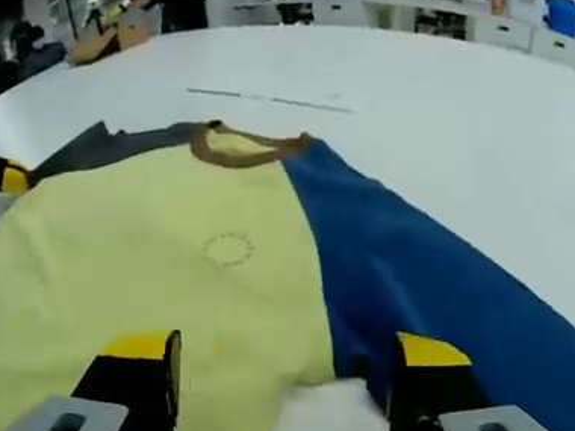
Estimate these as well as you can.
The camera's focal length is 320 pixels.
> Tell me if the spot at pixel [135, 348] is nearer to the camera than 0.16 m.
Yes
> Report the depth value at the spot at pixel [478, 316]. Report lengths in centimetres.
15.1
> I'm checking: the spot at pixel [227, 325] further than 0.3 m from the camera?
No
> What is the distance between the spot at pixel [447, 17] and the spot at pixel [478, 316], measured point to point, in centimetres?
485.2
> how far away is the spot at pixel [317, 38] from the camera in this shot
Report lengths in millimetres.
729
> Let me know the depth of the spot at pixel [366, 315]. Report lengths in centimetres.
16.3
